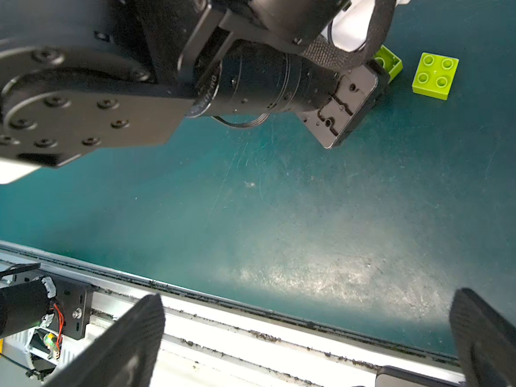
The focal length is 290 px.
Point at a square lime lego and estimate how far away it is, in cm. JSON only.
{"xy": [435, 76], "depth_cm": 26.9}
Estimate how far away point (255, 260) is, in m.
0.335
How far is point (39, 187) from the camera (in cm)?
51.0
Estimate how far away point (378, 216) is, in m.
0.290
